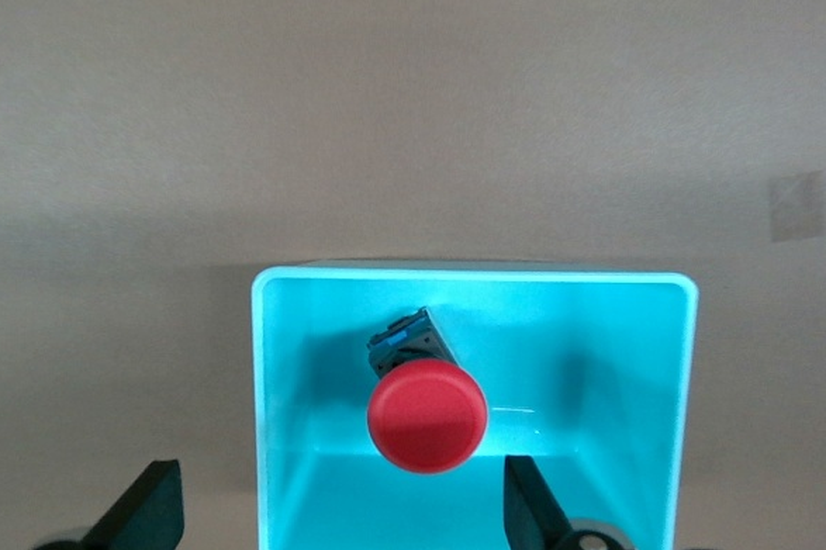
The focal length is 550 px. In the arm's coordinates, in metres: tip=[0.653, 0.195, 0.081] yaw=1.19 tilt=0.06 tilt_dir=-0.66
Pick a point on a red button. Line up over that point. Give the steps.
Red button: pixel (428, 414)
Where the gripper would land: (361, 371)
Gap right in the picture: about 0.025 m
Gap up in the picture: about 0.014 m (measured in the arm's xy plane; from this camera angle, the point appears below the landing spot)
Picture right, in the arm's axes = (cos(yaw), sin(yaw)) = (cos(1.19), sin(1.19)) = (0.372, 0.928)
Picture up, in the arm's axes = (-sin(yaw), cos(yaw)) = (-0.928, 0.372)
Move = gap right * picture right + gap up * picture up = 0.025 * (0.372, 0.928) + 0.014 * (-0.928, 0.372) = (-0.004, 0.028) m
Target = tip + move = (0.653, 0.195) + (-0.004, 0.028) = (0.649, 0.223) m
Length of the move = sqrt((-0.004)^2 + 0.028^2) = 0.028 m
Lined up before moving (within 0.02 m)? 0.028 >= 0.02, so no
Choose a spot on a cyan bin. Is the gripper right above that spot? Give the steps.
Cyan bin: pixel (474, 290)
Where the gripper would land: (361, 371)
Gap right in the picture: about 0.052 m
Gap up in the picture: about 0.037 m
Picture right, in the arm's axes = (cos(yaw), sin(yaw)) = (cos(1.19), sin(1.19)) = (0.372, 0.928)
Picture up, in the arm's axes = (-sin(yaw), cos(yaw)) = (-0.928, 0.372)
Move = gap right * picture right + gap up * picture up = 0.052 * (0.372, 0.928) + 0.037 * (-0.928, 0.372) = (-0.015, 0.062) m
Target = tip + move = (0.653, 0.195) + (-0.015, 0.062) = (0.638, 0.257) m
Length of the move = sqrt((-0.015)^2 + 0.062^2) = 0.064 m
Lined up (within 0.02 m)? 0.064 >= 0.02, so no
